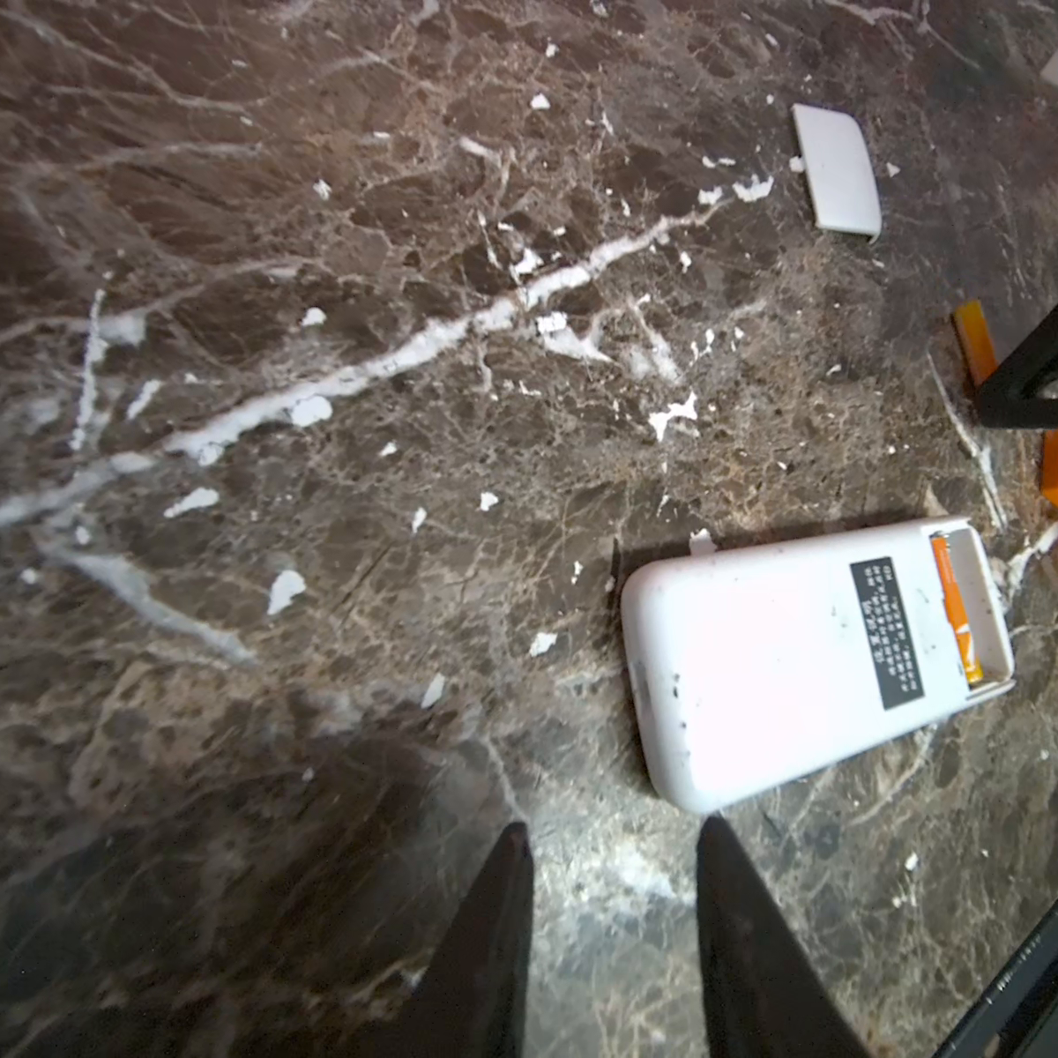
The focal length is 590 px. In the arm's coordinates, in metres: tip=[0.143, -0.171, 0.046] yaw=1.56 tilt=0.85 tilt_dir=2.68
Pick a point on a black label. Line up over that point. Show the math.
Black label: pixel (872, 575)
Spot straight below the gripper: (521, 810)
Error right in the image ≈ 0.094 m
Error up in the image ≈ 0.052 m
Image right, in the arm's axes = (cos(yaw), sin(yaw)) = (cos(1.56), sin(1.56)) = (0.011, 1.000)
Image up, in the arm's axes = (-sin(yaw), cos(yaw)) = (-1.000, 0.011)
Move = error right * image right + error up * image up = 0.094 * (0.011, 1.000) + 0.052 * (-1.000, 0.011) = (-0.051, 0.095) m
Goal = tip + move = (0.143, -0.171) + (-0.051, 0.095) = (0.092, -0.076) m
Distance to move = sqrt((-0.051)^2 + 0.095^2) = 0.108 m
Lined up to begin with (within 0.02 m)? 0.108 >= 0.02, so no
